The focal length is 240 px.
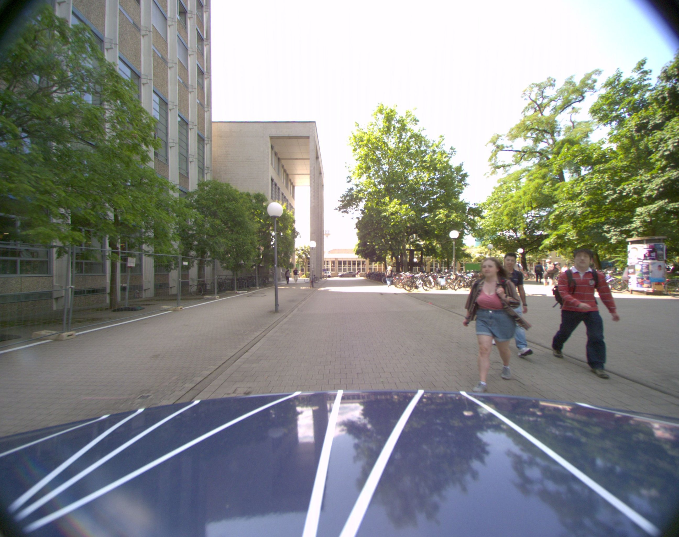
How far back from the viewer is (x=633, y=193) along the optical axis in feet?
40.5

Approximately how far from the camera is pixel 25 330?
6.35m

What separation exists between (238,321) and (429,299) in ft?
29.4

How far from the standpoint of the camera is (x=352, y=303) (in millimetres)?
11518

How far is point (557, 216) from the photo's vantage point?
47.6 ft

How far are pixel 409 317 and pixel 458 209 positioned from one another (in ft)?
66.9

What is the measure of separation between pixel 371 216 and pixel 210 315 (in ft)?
64.5

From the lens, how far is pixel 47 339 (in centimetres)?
506

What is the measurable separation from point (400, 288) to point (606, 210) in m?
13.8

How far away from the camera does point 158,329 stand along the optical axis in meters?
6.60

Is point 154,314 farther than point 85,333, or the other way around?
point 154,314

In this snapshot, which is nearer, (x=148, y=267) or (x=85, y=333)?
(x=85, y=333)

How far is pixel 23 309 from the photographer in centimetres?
1082

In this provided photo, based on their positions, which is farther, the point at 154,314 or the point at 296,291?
the point at 296,291

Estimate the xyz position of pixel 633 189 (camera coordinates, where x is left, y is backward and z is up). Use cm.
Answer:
(-1527, -1246, 427)

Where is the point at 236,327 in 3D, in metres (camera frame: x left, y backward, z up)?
(3.02, -6.91, -1.62)

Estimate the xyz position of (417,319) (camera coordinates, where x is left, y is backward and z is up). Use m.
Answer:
(-2.45, -7.57, -1.54)

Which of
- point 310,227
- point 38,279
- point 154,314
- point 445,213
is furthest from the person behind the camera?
point 310,227

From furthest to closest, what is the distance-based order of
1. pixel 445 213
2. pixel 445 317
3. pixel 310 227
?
pixel 310 227 → pixel 445 213 → pixel 445 317

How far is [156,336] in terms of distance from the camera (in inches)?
230

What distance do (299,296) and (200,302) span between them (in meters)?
5.27

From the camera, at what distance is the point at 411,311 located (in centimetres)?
909

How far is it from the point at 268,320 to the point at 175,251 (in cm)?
601
